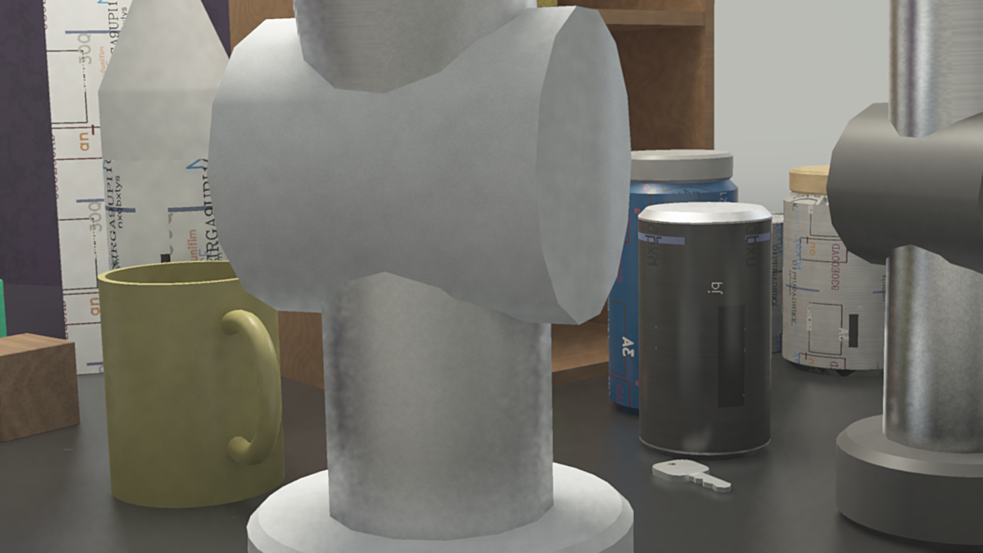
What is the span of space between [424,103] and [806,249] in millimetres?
475

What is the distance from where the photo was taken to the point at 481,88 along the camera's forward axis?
1.330 ft

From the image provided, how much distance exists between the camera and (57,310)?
45.53 inches

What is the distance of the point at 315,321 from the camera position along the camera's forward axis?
2.715 ft

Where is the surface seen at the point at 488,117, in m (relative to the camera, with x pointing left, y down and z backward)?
(0.001, -0.048, -0.402)

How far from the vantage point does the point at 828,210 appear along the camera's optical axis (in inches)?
32.16

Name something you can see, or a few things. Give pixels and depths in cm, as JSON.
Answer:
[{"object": "can", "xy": [705, 329], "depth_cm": 64.0}, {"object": "mug", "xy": [189, 386], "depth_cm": 58.9}]

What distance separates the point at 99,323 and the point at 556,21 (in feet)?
1.821

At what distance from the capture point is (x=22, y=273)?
163.36 inches

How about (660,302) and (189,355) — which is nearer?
(189,355)

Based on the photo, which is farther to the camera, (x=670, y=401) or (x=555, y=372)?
(x=555, y=372)

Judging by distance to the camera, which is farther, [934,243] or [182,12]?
[182,12]

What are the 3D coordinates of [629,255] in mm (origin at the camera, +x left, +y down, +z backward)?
(-75, -12, -728)

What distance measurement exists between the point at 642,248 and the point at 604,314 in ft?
1.067

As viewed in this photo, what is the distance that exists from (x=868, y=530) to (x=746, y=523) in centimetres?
5.0

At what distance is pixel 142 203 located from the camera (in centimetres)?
68.8

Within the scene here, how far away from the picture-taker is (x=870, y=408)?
29.50 inches

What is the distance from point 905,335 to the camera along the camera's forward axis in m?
0.538
